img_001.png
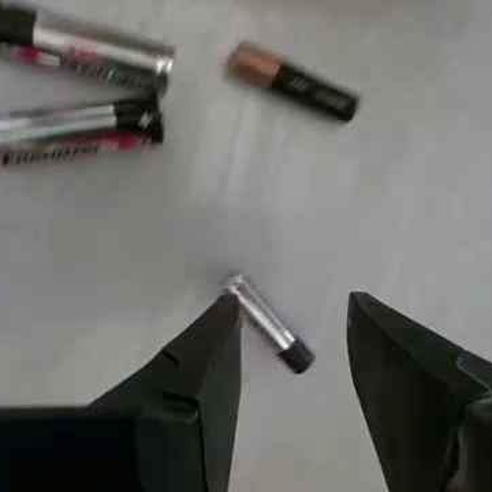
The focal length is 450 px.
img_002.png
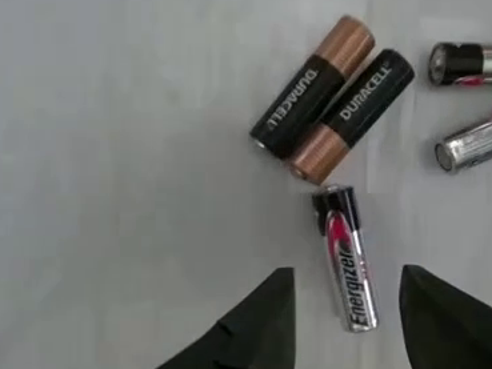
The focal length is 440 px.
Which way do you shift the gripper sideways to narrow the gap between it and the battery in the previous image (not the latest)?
left
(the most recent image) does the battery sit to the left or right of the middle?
right
